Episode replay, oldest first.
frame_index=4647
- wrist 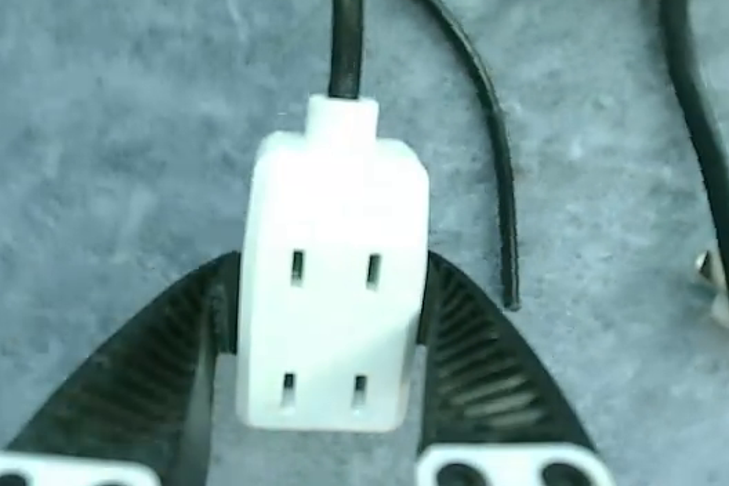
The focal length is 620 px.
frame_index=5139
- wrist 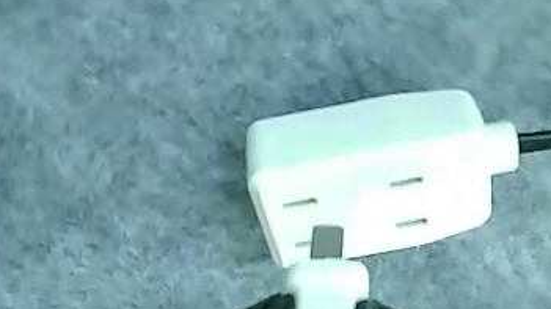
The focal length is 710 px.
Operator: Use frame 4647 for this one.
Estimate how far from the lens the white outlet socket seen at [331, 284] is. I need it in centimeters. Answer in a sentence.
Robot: The distance between the lens and the white outlet socket seen at [331, 284] is 10.6 cm.
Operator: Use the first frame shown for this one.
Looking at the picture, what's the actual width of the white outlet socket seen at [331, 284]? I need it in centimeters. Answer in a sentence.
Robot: To grasp the white outlet socket seen at [331, 284], the gripper must open about 3.2 cm.
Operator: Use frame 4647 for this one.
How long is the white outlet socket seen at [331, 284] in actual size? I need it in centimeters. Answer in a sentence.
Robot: Physically, the white outlet socket seen at [331, 284] is about 5.8 cm in length.
